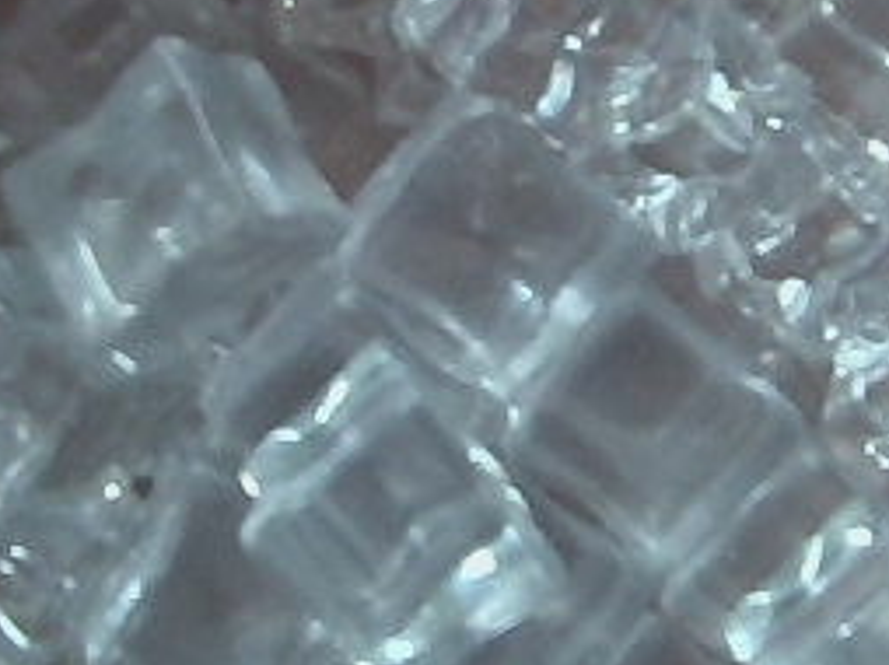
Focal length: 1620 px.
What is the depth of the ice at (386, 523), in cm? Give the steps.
Actual size ≈ 2.8 cm
Opposite edges: (295, 420), (488, 637)
Size in the image = sqrt((488 - 295)^2 + (637 - 420)^2) = 290 px
Distance from the camera = focal length * actual size / size in the image = 1620 * 2.8 / 290 = 15.6 cm
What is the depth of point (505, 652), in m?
0.17
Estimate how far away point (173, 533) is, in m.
0.16
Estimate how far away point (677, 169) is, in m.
0.17
